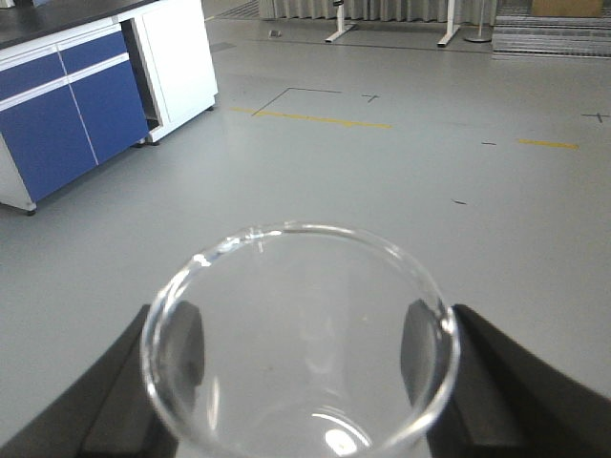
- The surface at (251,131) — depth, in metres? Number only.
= 2.8
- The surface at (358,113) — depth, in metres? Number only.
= 2.9
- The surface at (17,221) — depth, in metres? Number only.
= 2.2
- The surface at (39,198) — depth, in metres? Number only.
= 2.2
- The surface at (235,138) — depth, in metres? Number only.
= 2.8
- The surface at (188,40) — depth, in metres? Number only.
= 2.8
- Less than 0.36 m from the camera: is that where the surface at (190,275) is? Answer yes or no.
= Yes.
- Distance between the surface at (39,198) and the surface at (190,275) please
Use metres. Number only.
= 2.3
